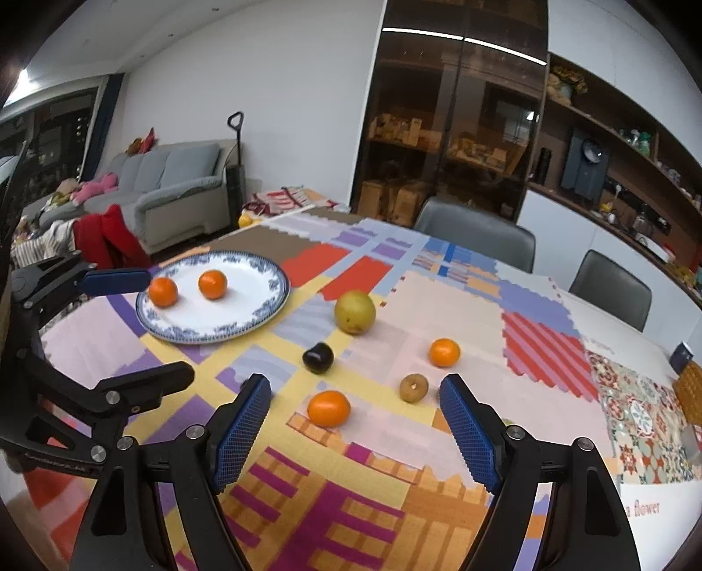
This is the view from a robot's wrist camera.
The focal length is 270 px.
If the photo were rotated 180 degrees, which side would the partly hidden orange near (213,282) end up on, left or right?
right
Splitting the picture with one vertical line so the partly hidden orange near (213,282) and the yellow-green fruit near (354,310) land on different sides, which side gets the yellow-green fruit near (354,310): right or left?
right
